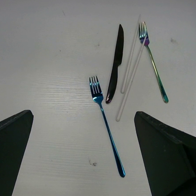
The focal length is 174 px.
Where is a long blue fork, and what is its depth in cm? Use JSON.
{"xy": [105, 123], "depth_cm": 36.7}
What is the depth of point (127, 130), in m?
0.37
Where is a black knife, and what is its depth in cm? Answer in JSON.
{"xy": [114, 65], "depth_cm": 40.8}
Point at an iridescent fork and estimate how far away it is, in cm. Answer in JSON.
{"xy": [153, 60], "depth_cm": 41.7}
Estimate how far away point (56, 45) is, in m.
0.42
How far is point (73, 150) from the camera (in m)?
0.35
